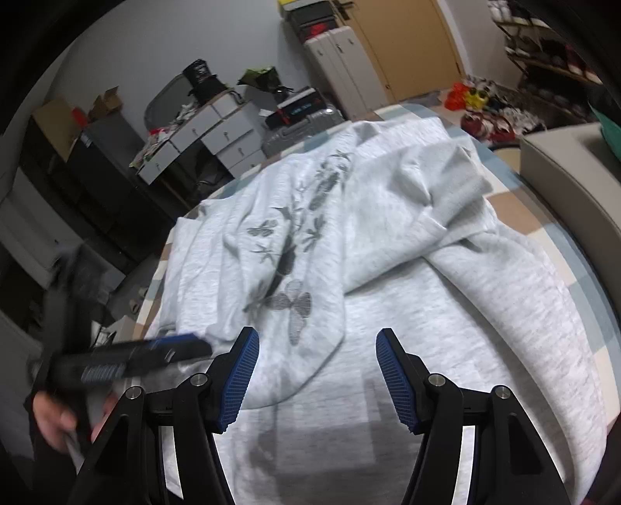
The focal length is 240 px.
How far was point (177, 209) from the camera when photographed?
5.454 ft

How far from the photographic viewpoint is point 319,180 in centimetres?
26.4

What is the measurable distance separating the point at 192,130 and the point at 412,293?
1569mm

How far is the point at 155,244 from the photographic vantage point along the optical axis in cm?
175.7

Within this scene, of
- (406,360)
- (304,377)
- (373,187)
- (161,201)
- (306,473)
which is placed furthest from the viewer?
(161,201)

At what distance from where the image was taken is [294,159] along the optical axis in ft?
1.071

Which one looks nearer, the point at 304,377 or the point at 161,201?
the point at 304,377

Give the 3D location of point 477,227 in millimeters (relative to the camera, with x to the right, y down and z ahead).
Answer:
(120, -31, 149)

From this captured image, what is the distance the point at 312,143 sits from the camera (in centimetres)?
47.0

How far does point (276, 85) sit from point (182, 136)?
0.684 m

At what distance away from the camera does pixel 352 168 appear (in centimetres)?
24.8

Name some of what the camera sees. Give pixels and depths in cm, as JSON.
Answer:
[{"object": "checked desk", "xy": [516, 202], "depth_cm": 16.6}]

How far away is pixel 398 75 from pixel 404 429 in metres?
2.009

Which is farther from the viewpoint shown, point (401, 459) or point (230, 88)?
point (230, 88)

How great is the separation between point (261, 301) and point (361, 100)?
1.325 m

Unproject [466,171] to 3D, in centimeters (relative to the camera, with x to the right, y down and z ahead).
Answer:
(11.0, -7.2, 14.3)

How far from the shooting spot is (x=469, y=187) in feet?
0.455

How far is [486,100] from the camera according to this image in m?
0.824
